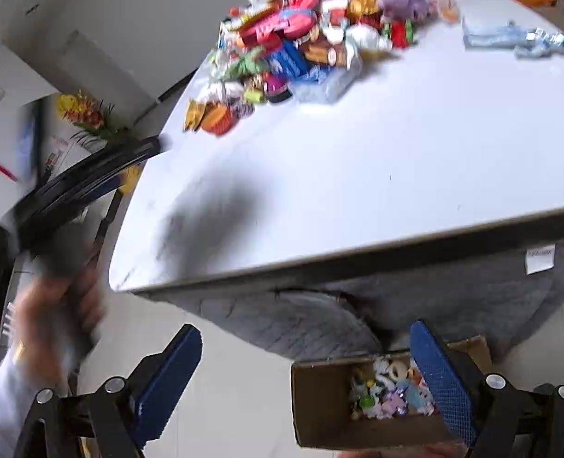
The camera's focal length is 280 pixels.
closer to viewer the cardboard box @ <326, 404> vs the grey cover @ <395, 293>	the grey cover
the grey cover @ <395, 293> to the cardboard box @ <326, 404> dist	44.4 cm
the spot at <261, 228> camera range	26.4 cm
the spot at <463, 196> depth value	17.5 cm
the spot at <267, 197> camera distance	28.0 cm
